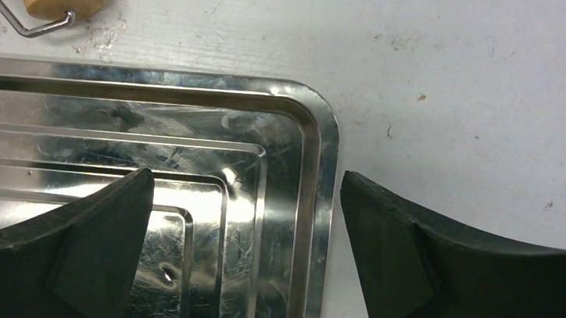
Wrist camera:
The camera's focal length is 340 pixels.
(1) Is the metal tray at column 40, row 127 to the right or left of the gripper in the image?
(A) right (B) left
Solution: (B) left
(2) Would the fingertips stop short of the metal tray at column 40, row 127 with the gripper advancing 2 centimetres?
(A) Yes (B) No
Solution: (A) Yes
